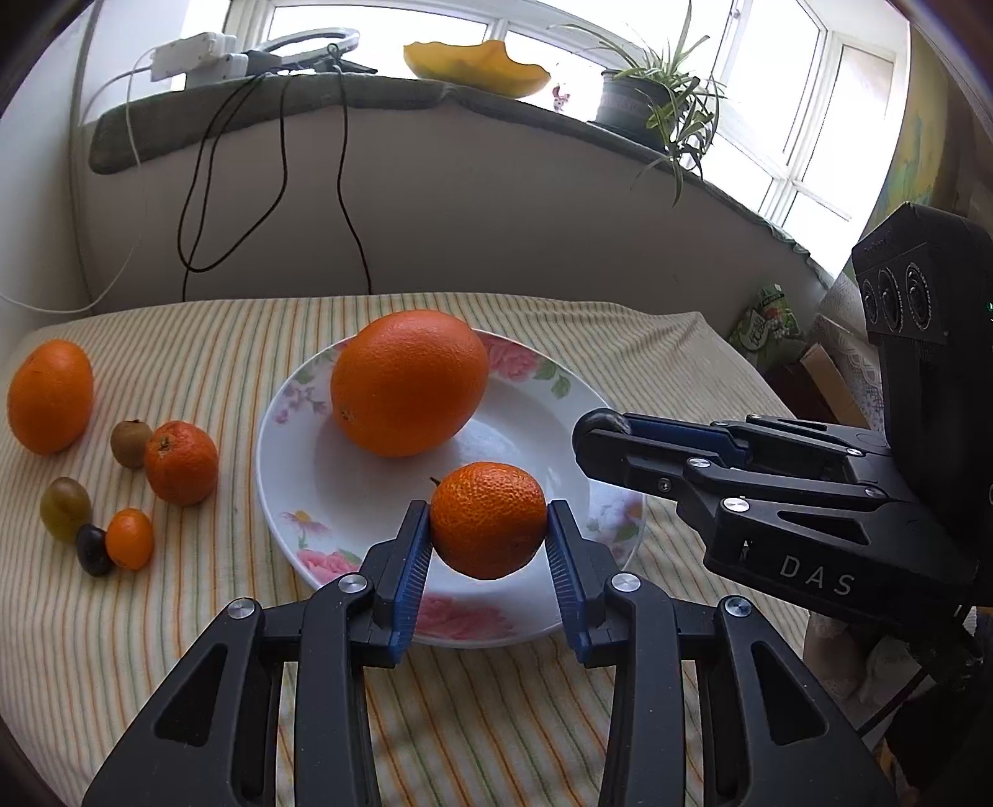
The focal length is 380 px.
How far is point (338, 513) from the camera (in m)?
0.145
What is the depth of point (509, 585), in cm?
13.9
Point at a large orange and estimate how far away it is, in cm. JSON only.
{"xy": [408, 382], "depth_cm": 14.8}
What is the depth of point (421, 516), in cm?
10.9
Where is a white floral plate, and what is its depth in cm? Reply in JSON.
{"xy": [292, 460], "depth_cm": 14.6}
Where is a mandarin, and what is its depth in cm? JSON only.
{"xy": [489, 519], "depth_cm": 10.2}
